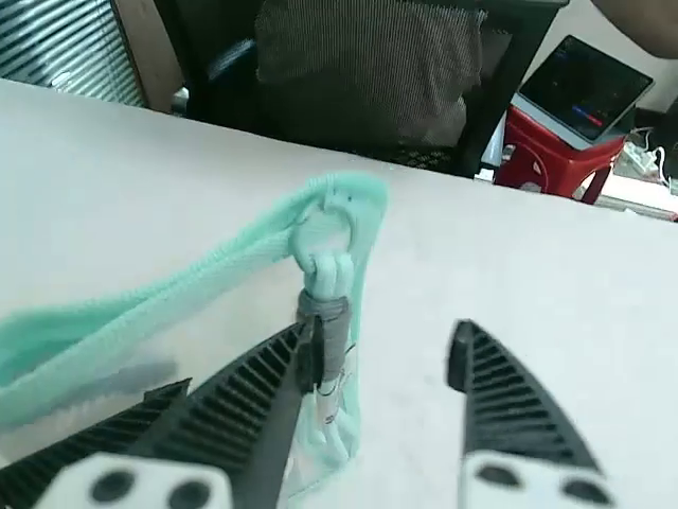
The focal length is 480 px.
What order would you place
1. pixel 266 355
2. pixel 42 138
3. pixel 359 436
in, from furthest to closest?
pixel 42 138 > pixel 359 436 > pixel 266 355

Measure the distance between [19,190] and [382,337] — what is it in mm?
340

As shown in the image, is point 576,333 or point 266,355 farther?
point 576,333

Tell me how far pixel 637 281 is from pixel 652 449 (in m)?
0.17

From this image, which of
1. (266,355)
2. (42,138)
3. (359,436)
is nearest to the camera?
(266,355)

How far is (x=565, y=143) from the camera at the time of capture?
1193 millimetres

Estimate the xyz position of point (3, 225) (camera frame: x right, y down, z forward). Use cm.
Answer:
(-28.4, -2.4, 39.0)

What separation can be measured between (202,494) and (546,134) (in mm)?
1295

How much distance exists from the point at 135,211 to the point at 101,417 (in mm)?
187

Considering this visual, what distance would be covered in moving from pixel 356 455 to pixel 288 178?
0.27 meters

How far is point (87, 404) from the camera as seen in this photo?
30.7cm

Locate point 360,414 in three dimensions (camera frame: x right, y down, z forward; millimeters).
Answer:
(6, 109, 327)

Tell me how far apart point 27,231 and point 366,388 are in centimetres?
30.1

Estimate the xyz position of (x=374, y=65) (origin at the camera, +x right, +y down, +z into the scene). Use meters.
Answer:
(0.027, -0.220, 0.557)

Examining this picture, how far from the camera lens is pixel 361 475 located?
0.30m

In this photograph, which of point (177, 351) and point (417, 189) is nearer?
point (177, 351)

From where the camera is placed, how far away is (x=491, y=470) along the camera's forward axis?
3.00 inches

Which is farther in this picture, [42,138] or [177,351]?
[42,138]

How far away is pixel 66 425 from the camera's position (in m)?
0.30

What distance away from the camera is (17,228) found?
0.39m

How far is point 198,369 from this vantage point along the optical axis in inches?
13.07

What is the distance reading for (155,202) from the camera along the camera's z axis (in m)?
0.43

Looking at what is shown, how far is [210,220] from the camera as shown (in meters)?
0.43
